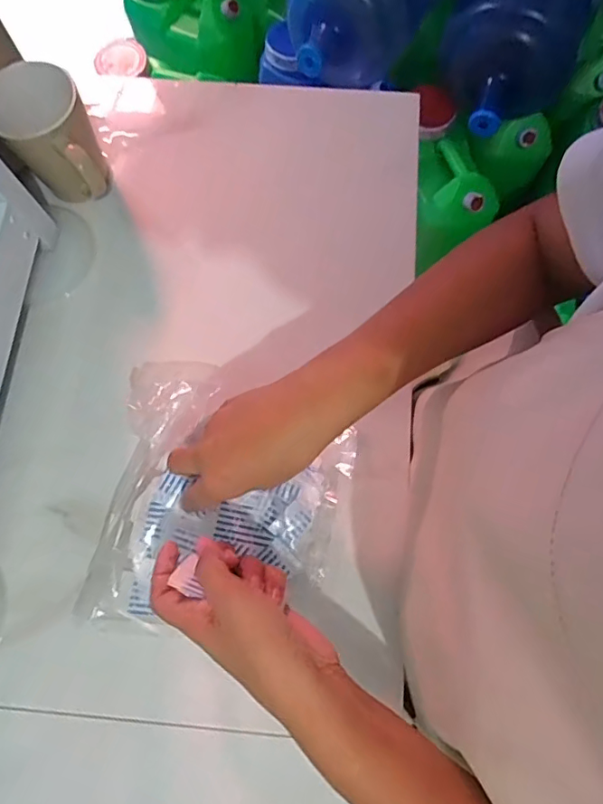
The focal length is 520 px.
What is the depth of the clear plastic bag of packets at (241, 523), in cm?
39.5
